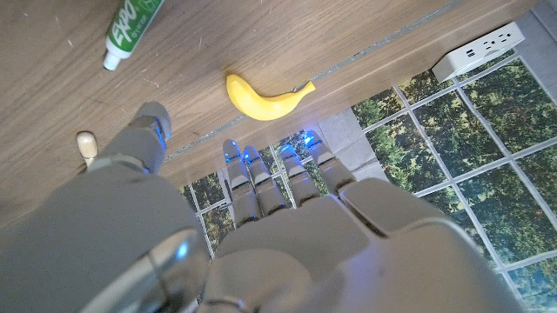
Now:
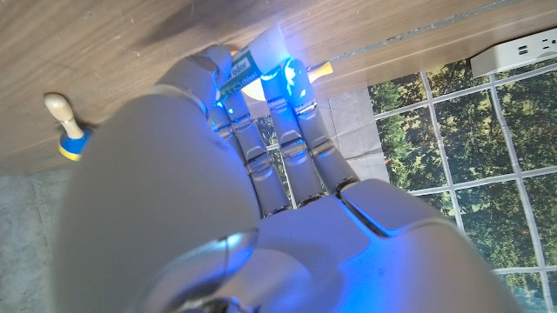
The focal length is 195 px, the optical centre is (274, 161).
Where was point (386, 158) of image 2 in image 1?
[383, 166]
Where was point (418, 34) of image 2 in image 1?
[377, 48]
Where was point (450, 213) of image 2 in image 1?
[459, 207]
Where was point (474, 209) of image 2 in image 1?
[481, 198]
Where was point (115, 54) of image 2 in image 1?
[140, 86]
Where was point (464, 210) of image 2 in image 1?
[472, 202]
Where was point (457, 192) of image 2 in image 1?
[459, 185]
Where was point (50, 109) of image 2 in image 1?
[80, 146]
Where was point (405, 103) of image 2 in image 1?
[387, 114]
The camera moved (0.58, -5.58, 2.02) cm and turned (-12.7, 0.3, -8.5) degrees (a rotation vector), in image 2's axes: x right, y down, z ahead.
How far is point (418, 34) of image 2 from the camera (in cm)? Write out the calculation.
Match in image 1: (377, 48)
Lens distortion: small, but non-square pixels can throw off triangulation
Estimated depth ~ 26.5 cm
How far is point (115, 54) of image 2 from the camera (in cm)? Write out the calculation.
Match in image 1: (140, 86)
Lens distortion: small, but non-square pixels can throw off triangulation
Estimated depth ~ 16.9 cm
